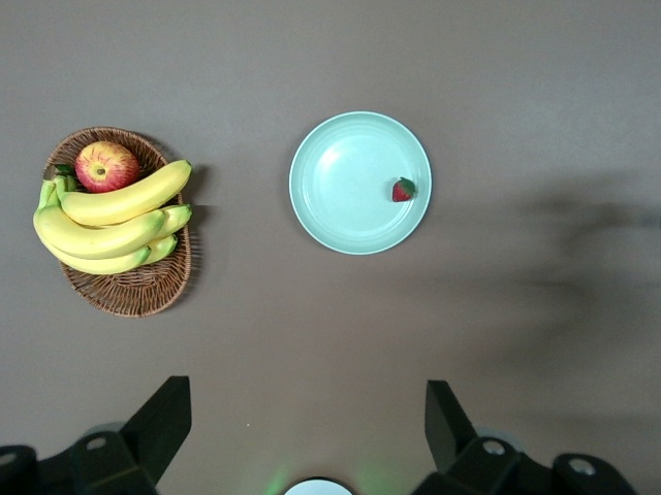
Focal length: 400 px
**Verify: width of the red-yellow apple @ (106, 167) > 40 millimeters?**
Yes

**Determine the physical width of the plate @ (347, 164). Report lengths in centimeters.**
Approx. 19.9 centimeters

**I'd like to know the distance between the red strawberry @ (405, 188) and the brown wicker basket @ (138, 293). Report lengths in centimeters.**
Approx. 43.6 centimeters

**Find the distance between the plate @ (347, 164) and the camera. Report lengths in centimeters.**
Approx. 57.0 centimeters

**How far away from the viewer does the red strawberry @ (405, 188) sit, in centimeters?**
Approx. 55.5 centimeters

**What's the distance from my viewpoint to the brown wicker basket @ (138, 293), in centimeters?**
Approx. 62.1 centimeters

